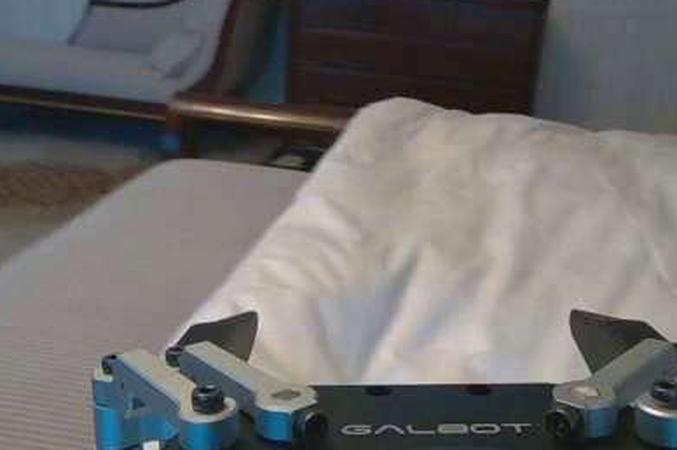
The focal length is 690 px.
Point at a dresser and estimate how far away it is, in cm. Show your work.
Position in the image: (369, 37)
Endpoints: (292, 39), (540, 49)
Size in pixels = √((540 − 292)² + (49 − 39)²) = 248 px
Real size ≈ 110.3 cm
Distance = focal length × real size ÷ size in pixels = 690 × 110.3 ÷ 248 = 306.9 cm
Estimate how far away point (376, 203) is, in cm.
92.1
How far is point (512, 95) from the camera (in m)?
3.068
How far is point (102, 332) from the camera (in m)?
0.898
